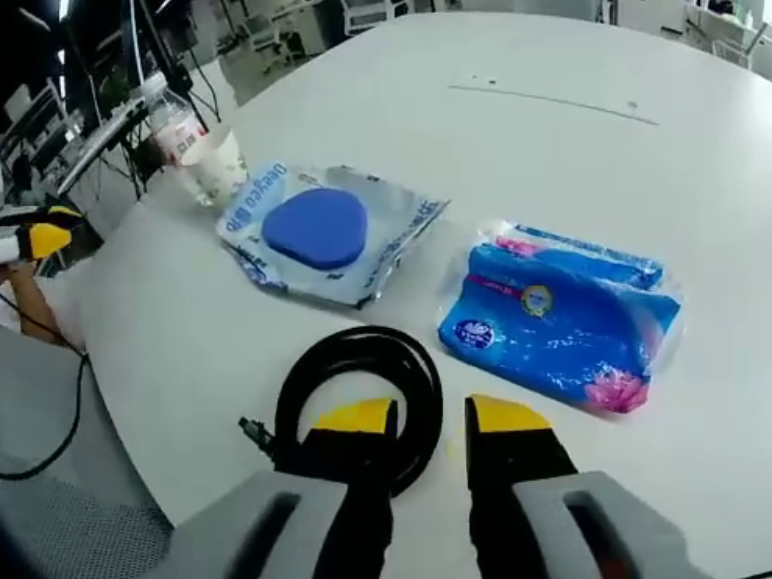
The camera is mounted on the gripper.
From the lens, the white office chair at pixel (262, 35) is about 348.9 centimetres away.
